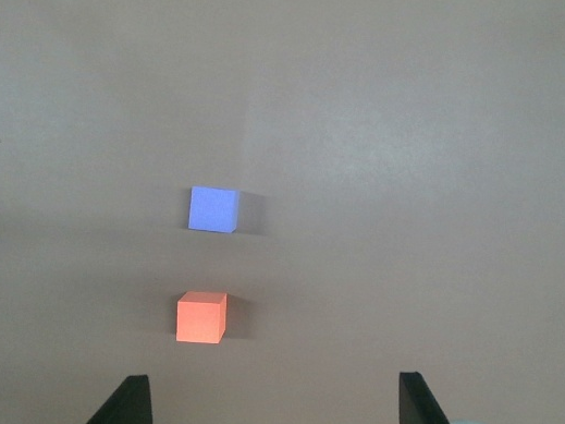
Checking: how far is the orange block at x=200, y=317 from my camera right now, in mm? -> Somewhere near 617 mm.
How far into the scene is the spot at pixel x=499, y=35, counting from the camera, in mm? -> Roughly 622 mm.
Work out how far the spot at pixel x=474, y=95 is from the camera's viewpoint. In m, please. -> I'd say 0.631 m.
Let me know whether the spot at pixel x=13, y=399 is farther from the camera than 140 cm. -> no
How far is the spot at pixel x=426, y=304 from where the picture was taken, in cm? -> Approximately 66.1 cm.
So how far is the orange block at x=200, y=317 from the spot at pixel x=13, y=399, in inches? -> ~14.6 in
